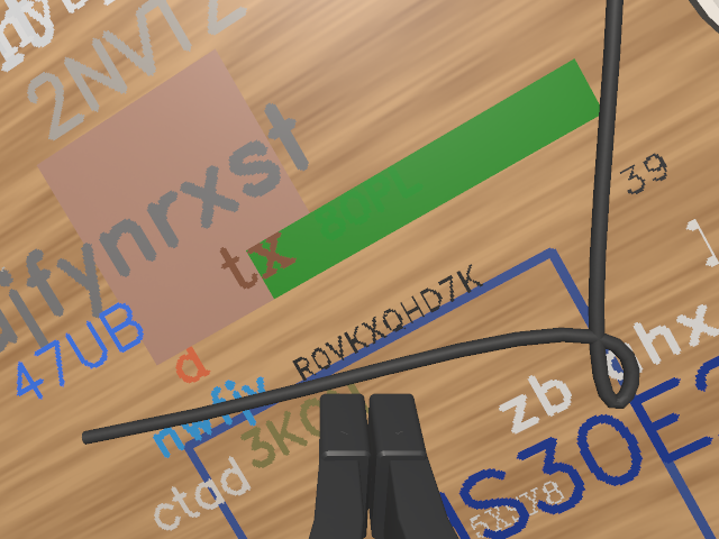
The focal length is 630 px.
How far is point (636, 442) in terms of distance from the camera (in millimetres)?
216

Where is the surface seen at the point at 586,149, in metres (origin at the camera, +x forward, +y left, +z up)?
(0.205, -0.072, 0.038)

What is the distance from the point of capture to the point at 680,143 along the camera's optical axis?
0.203 metres

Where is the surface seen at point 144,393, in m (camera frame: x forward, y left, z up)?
(0.223, 0.078, -0.045)

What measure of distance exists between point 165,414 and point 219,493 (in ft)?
0.116

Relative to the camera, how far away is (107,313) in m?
0.220

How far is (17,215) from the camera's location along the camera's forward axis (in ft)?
0.710

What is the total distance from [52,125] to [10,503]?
14.3 cm

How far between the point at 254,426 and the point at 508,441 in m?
0.088

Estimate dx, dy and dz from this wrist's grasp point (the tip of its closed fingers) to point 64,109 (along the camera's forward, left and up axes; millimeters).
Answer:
(97, 103, 85)

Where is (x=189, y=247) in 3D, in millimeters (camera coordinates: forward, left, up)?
(215, 59, 8)

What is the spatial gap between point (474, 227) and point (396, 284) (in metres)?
0.032

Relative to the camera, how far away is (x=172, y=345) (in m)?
0.220

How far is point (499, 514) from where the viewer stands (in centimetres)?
22.2

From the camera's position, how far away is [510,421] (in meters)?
0.217

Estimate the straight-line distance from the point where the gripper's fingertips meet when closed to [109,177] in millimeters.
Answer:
146

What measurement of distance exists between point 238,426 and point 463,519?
8.5cm

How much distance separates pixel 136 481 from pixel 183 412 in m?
0.035

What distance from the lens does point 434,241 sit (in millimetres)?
211

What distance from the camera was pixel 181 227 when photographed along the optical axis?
0.214 metres
